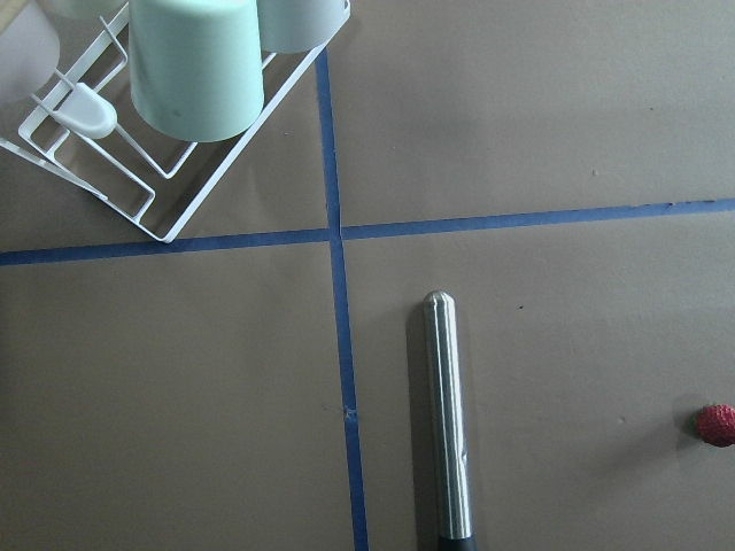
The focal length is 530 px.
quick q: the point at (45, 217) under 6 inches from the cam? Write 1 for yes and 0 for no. 0
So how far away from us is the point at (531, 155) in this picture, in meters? approximately 0.413 meters
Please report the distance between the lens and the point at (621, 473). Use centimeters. approximately 40.1 centimeters
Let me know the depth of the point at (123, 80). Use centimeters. approximately 39.2 centimeters
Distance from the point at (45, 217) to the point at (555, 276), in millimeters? approximately 379 millimeters
